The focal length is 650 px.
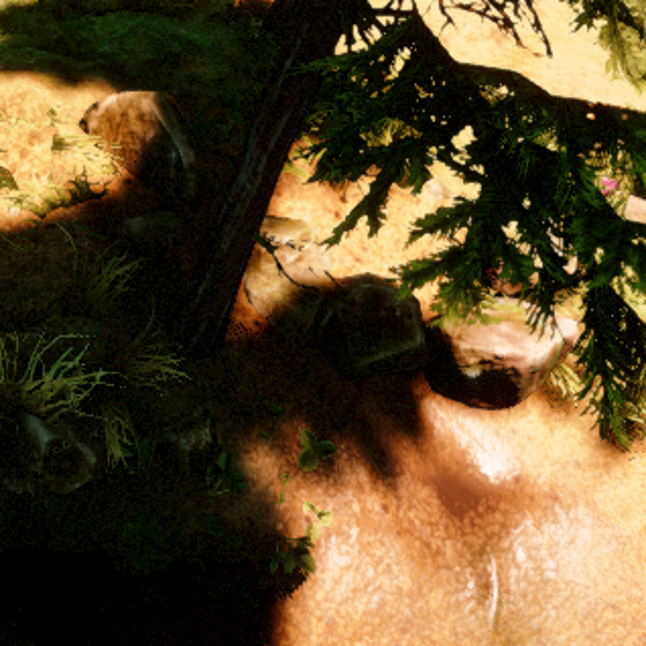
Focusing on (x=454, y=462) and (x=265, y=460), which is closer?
(x=265, y=460)

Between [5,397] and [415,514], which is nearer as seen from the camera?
[5,397]

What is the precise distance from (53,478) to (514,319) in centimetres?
180

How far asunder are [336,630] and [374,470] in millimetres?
529

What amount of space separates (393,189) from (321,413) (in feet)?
3.95

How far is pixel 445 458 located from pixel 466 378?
0.30 metres

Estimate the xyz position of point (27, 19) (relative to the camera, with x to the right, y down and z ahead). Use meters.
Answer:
(-1.33, -1.35, 2.87)

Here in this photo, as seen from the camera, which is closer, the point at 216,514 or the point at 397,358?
the point at 216,514

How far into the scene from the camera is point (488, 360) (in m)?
2.43

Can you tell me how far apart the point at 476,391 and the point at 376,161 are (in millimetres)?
1687

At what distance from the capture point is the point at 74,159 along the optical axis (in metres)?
2.26

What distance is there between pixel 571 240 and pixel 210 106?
200 centimetres

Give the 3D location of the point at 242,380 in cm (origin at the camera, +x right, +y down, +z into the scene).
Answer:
(-26, 19, 201)

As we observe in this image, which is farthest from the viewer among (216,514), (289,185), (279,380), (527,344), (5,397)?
(289,185)

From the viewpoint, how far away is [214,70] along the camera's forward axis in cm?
298

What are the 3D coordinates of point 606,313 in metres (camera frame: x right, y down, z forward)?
(0.45, -0.01, 1.08)

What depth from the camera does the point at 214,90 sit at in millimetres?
2878

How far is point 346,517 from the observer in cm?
205

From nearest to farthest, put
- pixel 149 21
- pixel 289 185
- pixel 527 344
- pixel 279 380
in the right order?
pixel 279 380, pixel 527 344, pixel 289 185, pixel 149 21

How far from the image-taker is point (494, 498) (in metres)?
2.42

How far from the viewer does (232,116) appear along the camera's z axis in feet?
9.08

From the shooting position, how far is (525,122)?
966 millimetres

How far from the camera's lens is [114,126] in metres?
2.36
